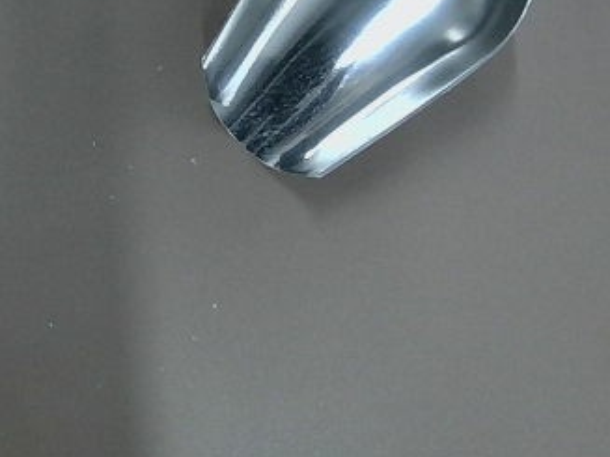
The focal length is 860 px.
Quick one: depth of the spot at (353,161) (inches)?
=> 15
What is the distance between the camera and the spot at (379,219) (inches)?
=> 15
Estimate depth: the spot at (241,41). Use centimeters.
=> 35
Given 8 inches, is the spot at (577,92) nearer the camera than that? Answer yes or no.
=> No
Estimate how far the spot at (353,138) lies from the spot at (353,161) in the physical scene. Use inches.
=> 1
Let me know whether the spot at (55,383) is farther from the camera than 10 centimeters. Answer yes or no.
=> Yes
